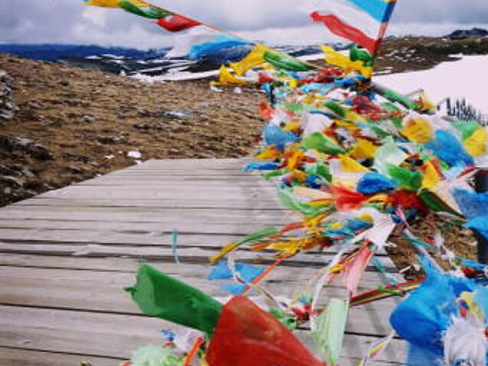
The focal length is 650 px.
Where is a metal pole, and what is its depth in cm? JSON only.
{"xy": [481, 240], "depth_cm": 177.1}
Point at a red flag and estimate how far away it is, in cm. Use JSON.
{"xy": [258, 345], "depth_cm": 106.2}
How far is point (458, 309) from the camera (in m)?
1.162
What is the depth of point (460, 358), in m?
1.096
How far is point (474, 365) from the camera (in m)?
1.086
